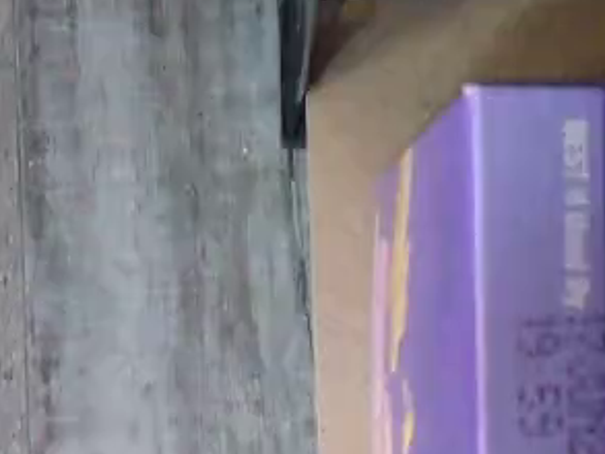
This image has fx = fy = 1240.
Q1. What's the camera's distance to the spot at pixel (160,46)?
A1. 398 mm

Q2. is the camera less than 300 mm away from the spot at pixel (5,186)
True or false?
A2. false

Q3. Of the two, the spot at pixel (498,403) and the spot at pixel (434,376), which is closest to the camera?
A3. the spot at pixel (498,403)

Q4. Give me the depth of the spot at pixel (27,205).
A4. 394 mm

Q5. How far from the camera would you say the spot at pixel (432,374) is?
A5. 156 mm

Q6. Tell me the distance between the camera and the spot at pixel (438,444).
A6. 150 mm

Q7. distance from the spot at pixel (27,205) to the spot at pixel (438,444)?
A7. 267 mm

